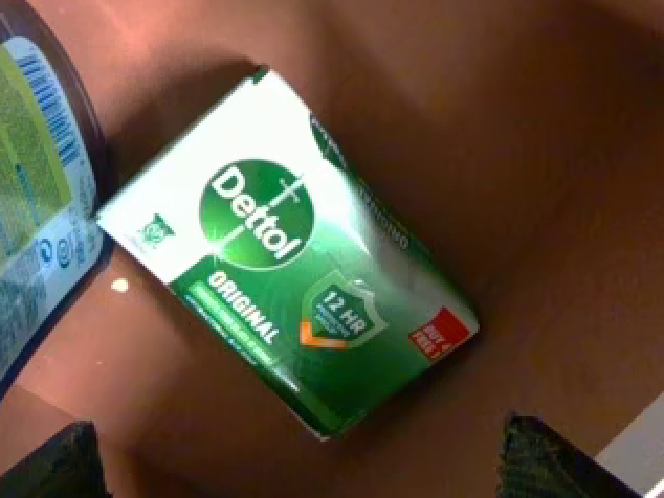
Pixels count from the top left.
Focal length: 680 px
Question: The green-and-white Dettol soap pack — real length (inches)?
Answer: 3.4

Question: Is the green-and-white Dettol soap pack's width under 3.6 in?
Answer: yes

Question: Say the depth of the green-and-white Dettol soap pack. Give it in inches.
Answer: 6.4

